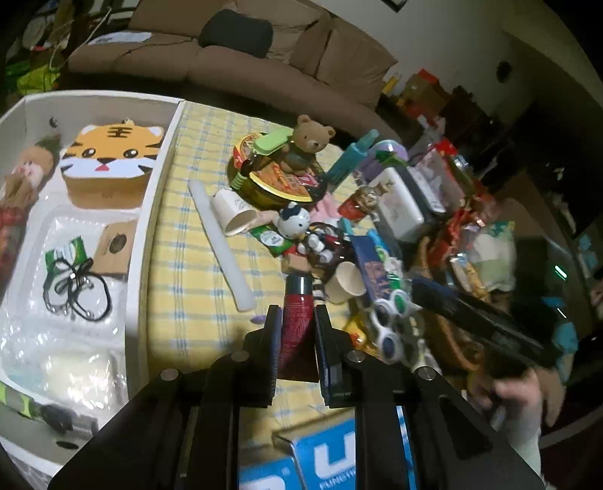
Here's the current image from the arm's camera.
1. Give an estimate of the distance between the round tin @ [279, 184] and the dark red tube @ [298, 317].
24.5 cm
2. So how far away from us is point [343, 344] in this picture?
8.8 cm
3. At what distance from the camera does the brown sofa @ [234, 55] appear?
78.3 cm
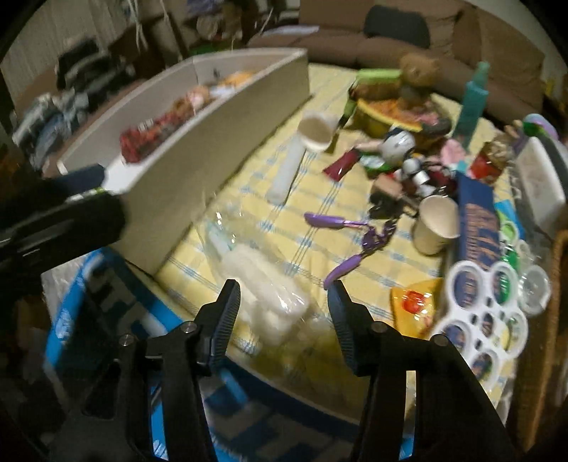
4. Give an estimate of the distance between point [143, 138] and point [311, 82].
37.2 cm
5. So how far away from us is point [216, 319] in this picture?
8.4 cm
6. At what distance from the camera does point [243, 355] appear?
16.5 cm
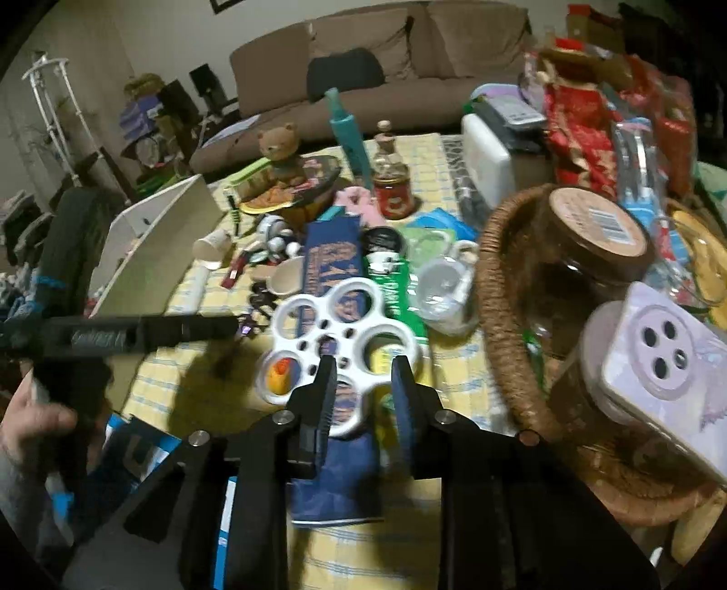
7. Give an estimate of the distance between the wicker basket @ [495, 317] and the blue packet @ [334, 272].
13.2 cm
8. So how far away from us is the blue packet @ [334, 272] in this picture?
23.0 cm
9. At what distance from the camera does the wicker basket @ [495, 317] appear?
15.2 cm
